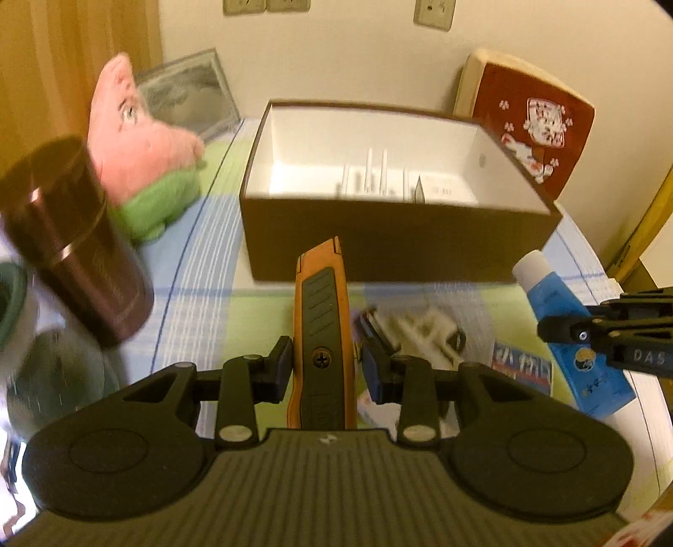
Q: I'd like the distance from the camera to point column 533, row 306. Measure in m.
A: 0.190 meters
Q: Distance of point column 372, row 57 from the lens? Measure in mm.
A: 538 millimeters
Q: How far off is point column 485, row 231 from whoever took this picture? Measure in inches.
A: 11.2 inches
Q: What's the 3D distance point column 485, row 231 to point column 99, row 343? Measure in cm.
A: 41.4 centimeters
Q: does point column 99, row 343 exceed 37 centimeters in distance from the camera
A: No
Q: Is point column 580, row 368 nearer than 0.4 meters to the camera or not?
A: Yes
